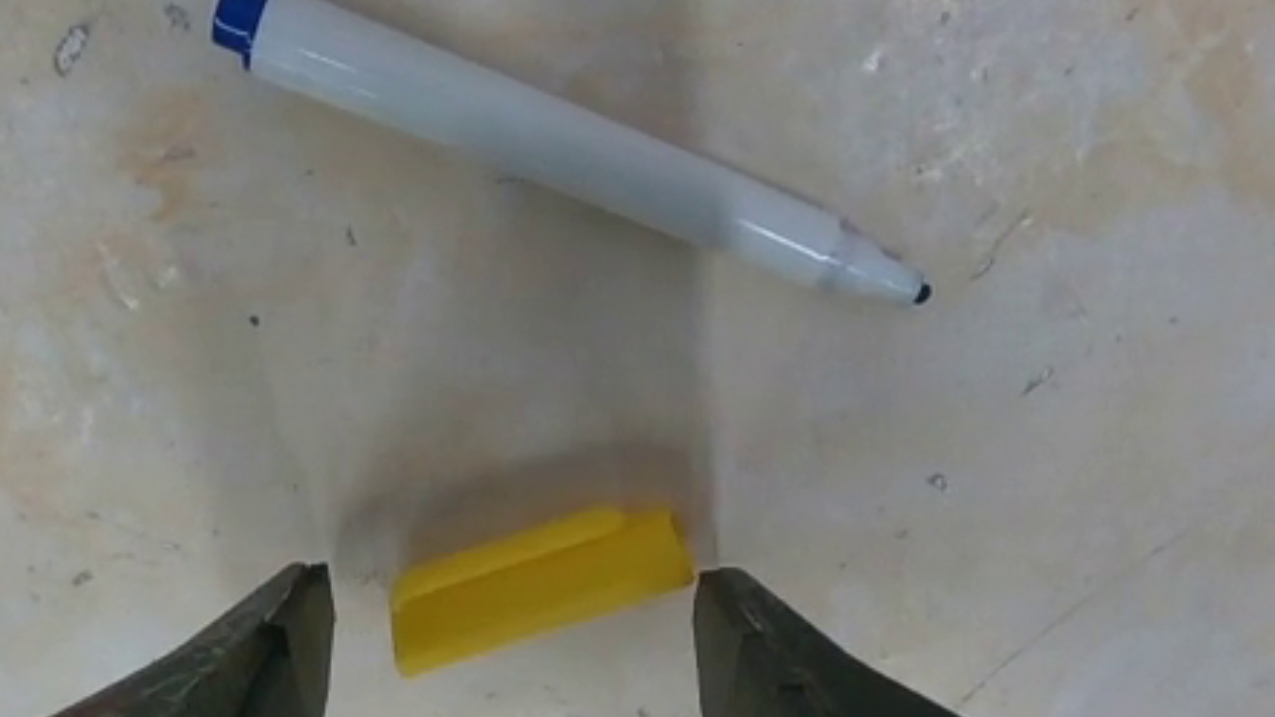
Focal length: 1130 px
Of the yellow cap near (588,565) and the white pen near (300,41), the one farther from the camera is the yellow cap.
